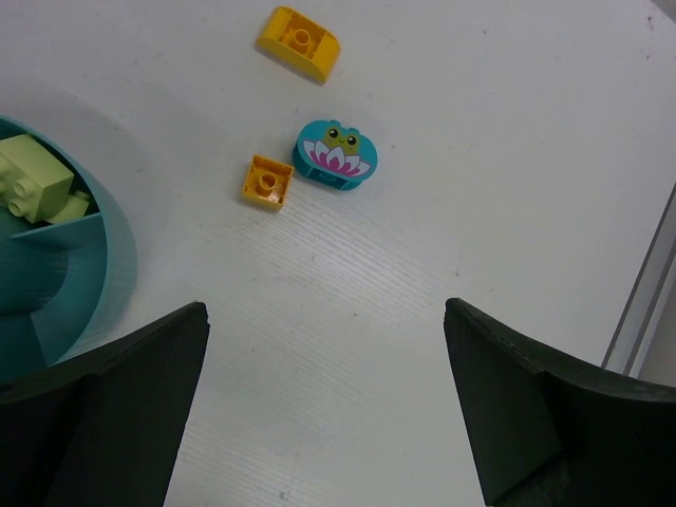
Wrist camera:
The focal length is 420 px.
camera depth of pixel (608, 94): 42.9 centimetres.
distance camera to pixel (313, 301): 33.2 centimetres.
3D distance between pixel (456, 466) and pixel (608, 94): 39.8 centimetres.
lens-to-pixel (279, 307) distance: 32.5 centimetres.
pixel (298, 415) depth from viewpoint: 32.2 centimetres.
